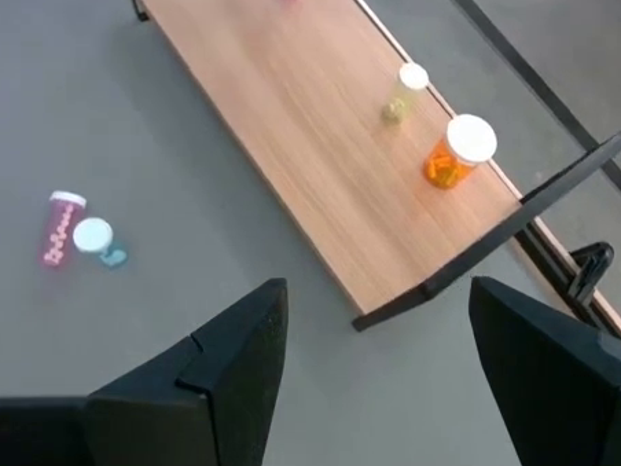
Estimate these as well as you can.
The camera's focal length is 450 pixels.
The distance between the camera and the point at (426, 15) comes out to 64 inches.
The distance between the camera and the point at (44, 224) comes out to 16 inches.
The distance between the camera and the point at (488, 363) comes out to 4 inches.
The distance between the camera and the point at (547, 202) comes out to 11 inches.
The distance between the camera and the point at (212, 250) comes out to 16 inches.
